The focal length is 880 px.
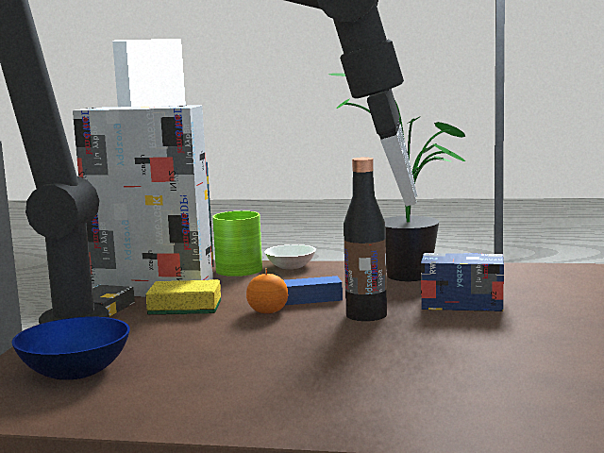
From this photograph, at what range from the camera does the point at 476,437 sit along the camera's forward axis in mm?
889

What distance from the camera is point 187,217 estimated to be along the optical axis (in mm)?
1388

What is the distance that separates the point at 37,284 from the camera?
13.571 ft

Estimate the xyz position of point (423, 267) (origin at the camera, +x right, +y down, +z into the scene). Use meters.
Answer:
(0.178, 0.060, 1.296)

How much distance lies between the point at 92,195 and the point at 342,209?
448.1 centimetres

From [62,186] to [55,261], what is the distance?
0.107 metres

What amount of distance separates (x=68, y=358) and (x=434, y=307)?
0.541 metres

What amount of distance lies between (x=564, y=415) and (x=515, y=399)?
0.202ft

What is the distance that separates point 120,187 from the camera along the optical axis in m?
1.402

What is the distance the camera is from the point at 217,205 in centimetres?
598.1

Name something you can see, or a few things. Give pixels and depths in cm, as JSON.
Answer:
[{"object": "bowl", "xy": [72, 341], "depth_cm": 116.7}, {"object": "block", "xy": [314, 290], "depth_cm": 136.1}]

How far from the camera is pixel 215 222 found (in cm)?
153.9

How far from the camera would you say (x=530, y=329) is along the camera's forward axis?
3.946ft

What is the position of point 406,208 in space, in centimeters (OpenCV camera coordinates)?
(17.4, -3.1, 147.2)

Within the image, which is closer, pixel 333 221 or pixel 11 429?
pixel 11 429

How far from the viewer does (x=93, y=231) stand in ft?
4.689

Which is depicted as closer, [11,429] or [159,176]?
[11,429]

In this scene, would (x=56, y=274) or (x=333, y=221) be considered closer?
(x=56, y=274)
